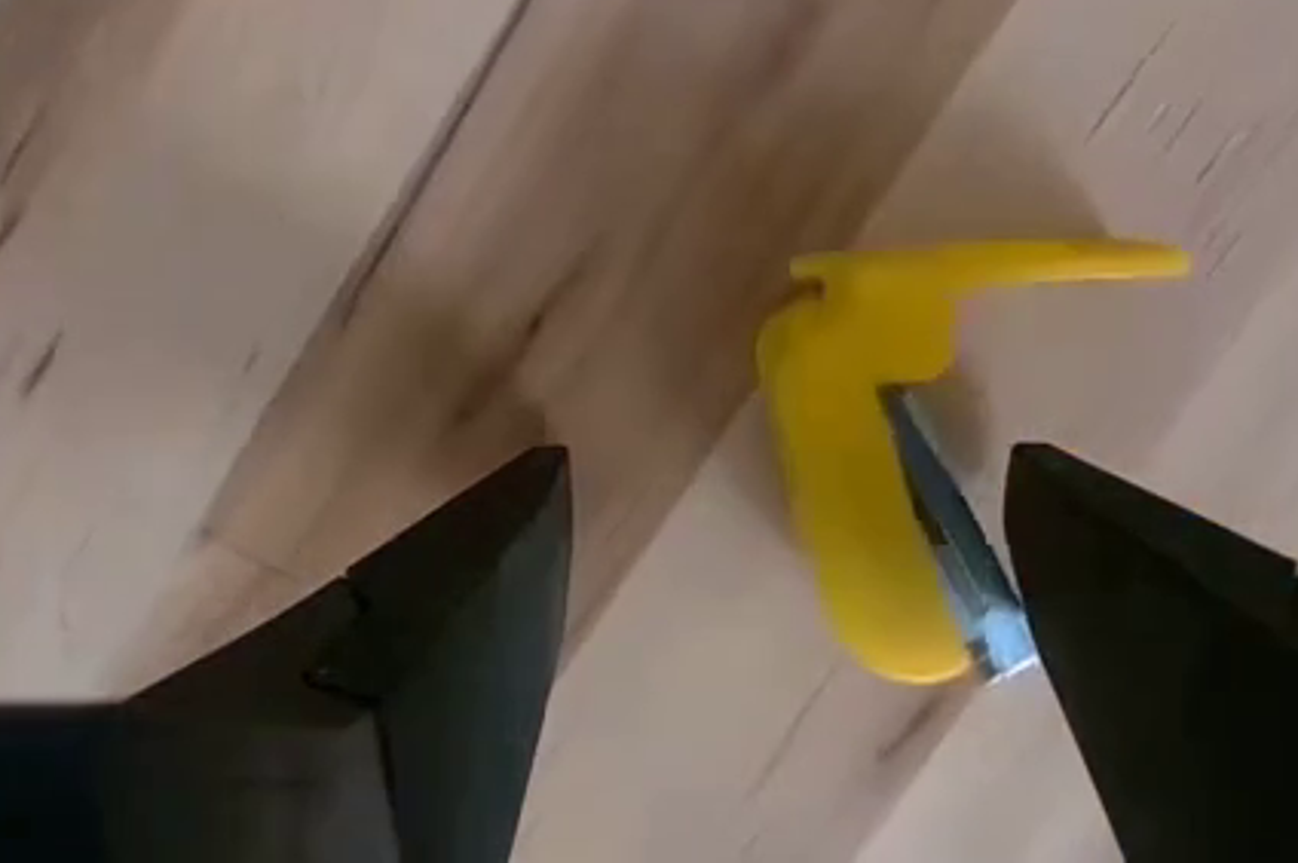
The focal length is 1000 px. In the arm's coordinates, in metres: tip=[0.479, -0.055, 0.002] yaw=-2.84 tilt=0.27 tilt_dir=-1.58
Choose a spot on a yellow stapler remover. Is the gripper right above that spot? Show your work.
Yellow stapler remover: pixel (926, 613)
Where the gripper would land: (806, 481)
Gap right in the image ≈ 0.011 m
Gap up in the image ≈ -0.012 m
Image right, in the arm's axes = (cos(yaw), sin(yaw)) = (cos(-2.84), sin(-2.84)) = (-0.955, -0.297)
Image up, in the arm's axes = (-sin(yaw), cos(yaw)) = (0.297, -0.955)
Move = gap right * image right + gap up * image up = 0.011 * (-0.955, -0.297) + (-0.012) * (0.297, -0.955) = (-0.014, 0.008) m
Target = tip + move = (0.479, -0.055) + (-0.014, 0.008) = (0.465, -0.047) m
Length of the move = sqrt((-0.014)^2 + 0.008^2) = 0.016 m
Lined up (within 0.02 m)? 0.016 < 0.02, so yes
